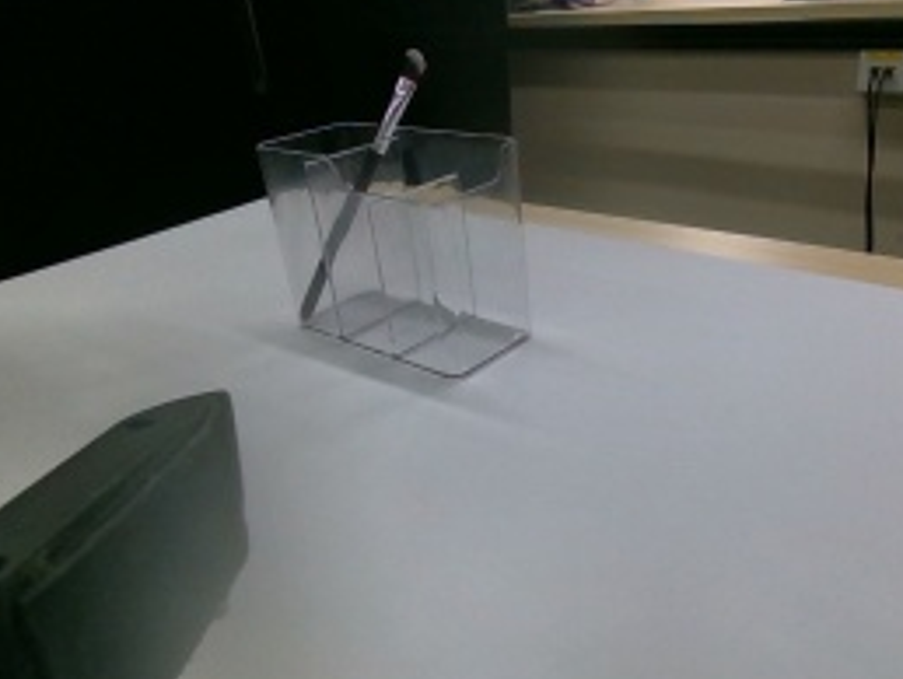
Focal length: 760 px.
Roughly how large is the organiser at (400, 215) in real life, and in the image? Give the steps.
Actual size ≈ 11.2 cm
Opposite edges: (387, 145), (401, 358)
Apparent size = √((401 − 387)² + (358 − 145)²) = 213 px
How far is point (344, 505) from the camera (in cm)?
27.7
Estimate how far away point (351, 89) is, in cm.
111.7
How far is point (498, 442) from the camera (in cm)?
30.6
